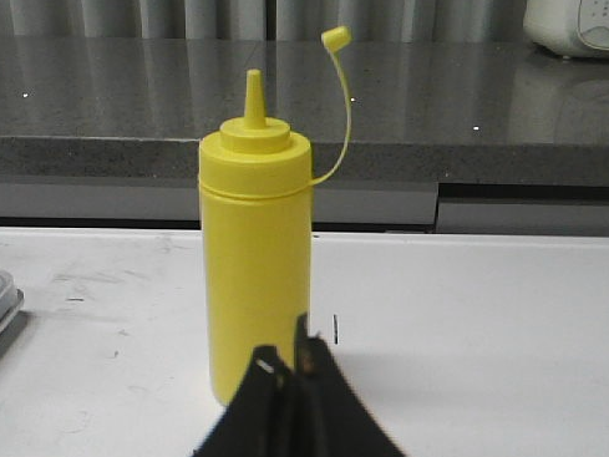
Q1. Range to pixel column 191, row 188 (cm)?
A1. 59.6

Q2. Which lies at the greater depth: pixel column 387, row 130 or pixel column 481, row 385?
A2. pixel column 387, row 130

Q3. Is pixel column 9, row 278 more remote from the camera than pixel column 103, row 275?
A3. no

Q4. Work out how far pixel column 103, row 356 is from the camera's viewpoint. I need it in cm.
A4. 41.9

